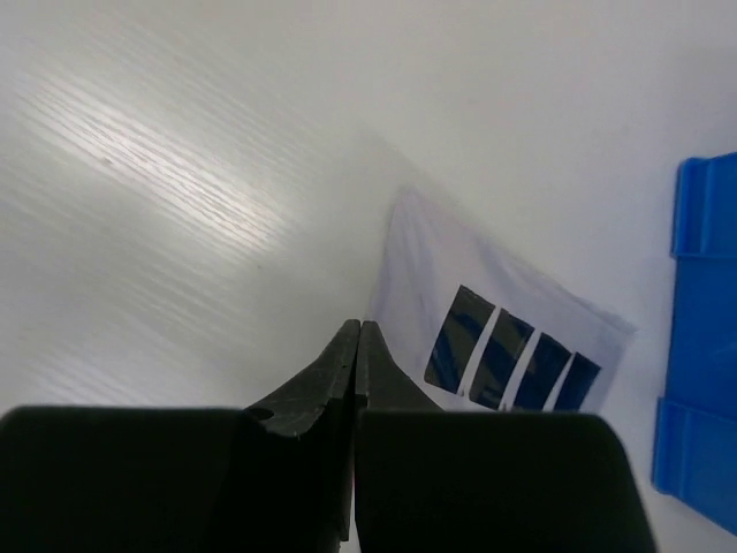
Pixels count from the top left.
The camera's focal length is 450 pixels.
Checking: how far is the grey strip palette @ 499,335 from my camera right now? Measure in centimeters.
It's 23.1 centimeters away.
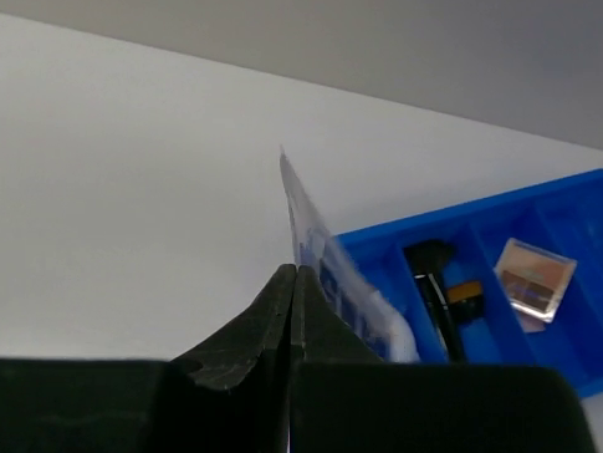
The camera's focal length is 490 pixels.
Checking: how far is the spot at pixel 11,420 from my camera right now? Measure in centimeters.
It's 3.2 centimeters away.
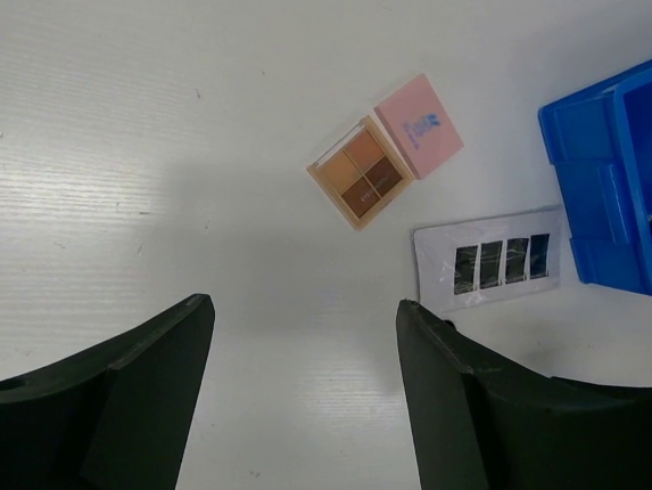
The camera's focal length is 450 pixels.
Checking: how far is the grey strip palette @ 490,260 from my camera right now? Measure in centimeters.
It's 42.8 centimeters away.
